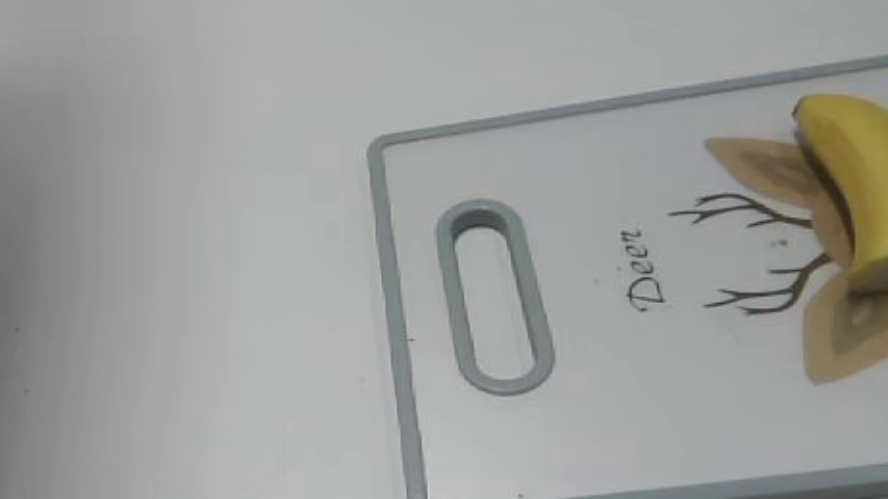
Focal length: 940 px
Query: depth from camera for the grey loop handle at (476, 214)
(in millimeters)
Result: 438 mm
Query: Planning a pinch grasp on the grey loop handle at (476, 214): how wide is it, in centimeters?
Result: 4 cm
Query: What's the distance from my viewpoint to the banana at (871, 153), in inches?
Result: 15 in
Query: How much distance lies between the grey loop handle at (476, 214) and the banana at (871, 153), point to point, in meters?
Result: 0.16 m
